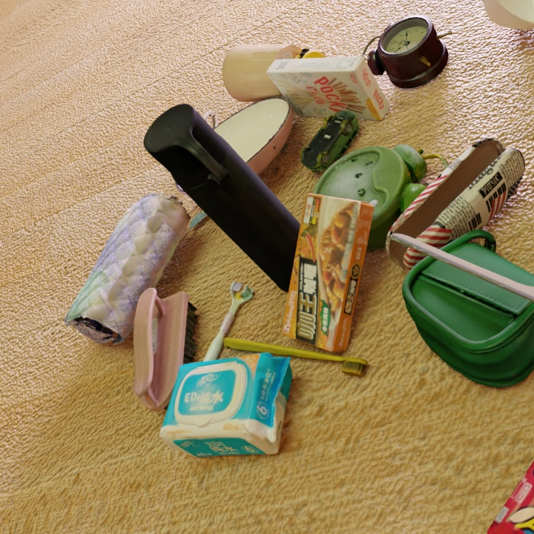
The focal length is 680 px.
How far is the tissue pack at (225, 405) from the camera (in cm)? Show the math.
Opposite edges: (167, 405), (287, 405)
True size across the line of sight ≈ 12.1 cm
Size in the image = 287 − 167 = 120 px
Depth = focal length × true size / size in the image = 680 × 12.1 / 120 = 68.6 cm
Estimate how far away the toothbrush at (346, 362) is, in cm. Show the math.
Opposite edges: (223, 344), (366, 368)
True size across the line of sight ≈ 15.2 cm
Size in the image = √((366 − 223)² + (368 − 344)²) = 145 px
Depth = focal length × true size / size in the image = 680 × 15.2 / 145 = 71.3 cm
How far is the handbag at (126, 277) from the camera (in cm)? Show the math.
Opposite edges: (169, 196), (89, 339)
True size across the line of sight ≈ 21.2 cm
Size in the image = √((169 − 89)² + (339 − 196)²) = 164 px
Depth = focal length × true size / size in the image = 680 × 21.2 / 164 = 87.9 cm
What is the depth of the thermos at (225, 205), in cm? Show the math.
Opposite edges: (150, 125), (292, 268)
True size across the line of sight ≈ 20.8 cm
Size in the image = √((292 − 150)² + (268 − 125)²) = 202 px
Depth = focal length × true size / size in the image = 680 × 20.8 / 202 = 70.0 cm
